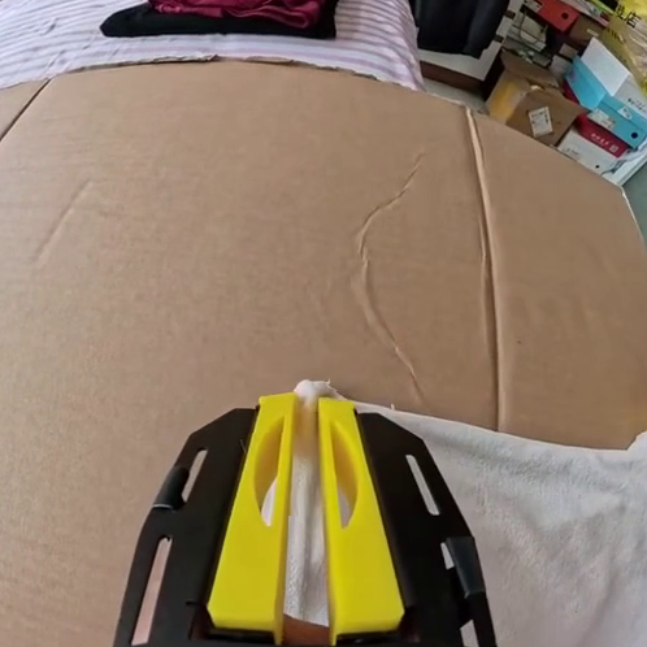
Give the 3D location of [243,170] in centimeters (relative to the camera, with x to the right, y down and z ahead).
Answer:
(-7.7, -15.6, 35.4)

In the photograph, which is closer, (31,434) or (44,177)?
(31,434)

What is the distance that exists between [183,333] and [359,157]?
10.37 inches

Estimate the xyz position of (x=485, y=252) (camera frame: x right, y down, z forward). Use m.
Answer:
(0.162, -0.076, 0.353)

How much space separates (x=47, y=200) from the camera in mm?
318

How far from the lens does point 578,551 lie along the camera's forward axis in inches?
8.75

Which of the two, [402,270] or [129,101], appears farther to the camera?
[129,101]

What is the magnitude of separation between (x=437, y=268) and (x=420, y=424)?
15.3 cm

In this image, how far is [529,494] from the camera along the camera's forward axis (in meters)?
0.24

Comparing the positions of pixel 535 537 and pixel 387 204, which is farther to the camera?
pixel 387 204

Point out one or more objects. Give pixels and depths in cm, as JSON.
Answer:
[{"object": "white t-shirt", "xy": [548, 560], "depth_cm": 21.7}]

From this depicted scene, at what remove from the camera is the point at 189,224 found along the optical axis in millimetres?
317

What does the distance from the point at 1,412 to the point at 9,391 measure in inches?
0.74

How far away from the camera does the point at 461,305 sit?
31.9 cm

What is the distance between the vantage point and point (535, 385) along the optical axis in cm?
29.8

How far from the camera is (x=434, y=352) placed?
295 millimetres

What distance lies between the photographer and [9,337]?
0.25 meters

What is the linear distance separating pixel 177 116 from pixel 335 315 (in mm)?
319
